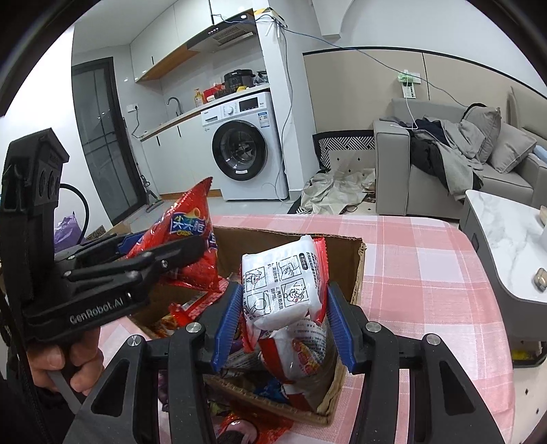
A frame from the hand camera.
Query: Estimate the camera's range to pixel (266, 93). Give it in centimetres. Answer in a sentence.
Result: The range from the camera to pixel (266, 93) is 132.6 centimetres.
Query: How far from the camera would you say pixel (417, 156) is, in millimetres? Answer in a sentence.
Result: The z-distance from the camera to pixel (417, 156) is 982 millimetres.
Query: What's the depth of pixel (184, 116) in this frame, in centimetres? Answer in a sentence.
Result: From the viewpoint of this photo, pixel (184, 116) is 173.0 centimetres away.
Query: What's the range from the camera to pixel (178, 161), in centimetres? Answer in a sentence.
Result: From the viewpoint of this photo, pixel (178, 161) is 210.0 centimetres away.
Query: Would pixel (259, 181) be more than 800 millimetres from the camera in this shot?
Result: yes
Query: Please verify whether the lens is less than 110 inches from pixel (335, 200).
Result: yes
